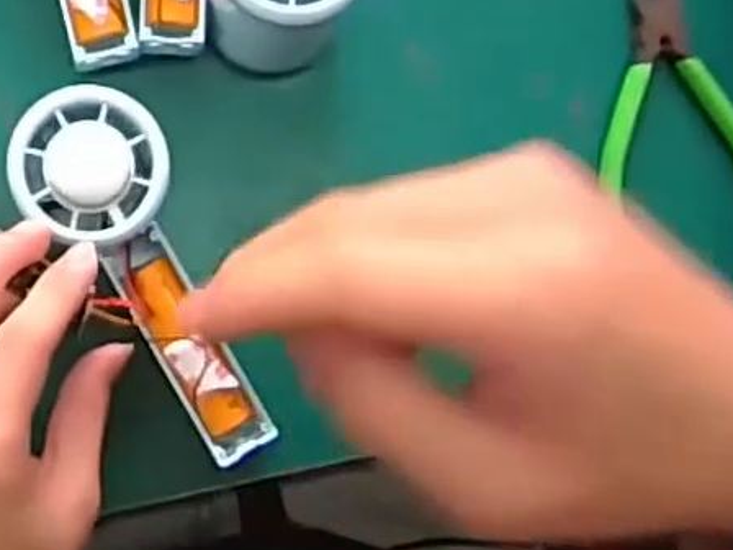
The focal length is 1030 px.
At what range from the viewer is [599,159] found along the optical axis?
464 millimetres

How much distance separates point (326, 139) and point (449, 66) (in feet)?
0.211

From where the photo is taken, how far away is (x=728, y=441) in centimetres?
23.9

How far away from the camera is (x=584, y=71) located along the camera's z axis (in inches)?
18.48

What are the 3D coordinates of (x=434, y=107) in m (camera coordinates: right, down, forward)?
(0.025, -0.071, 0.449)

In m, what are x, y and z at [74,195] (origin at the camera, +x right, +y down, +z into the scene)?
(-0.104, -0.028, 0.353)

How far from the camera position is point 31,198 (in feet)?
1.150

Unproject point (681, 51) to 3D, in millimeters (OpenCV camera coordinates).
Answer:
(126, -94, 470)

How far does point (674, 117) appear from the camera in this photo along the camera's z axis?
470 millimetres

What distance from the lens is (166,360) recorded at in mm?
386

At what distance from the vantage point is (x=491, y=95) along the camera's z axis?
45.5cm

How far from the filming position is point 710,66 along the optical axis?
48.1 cm

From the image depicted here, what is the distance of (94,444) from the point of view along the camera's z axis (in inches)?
13.78
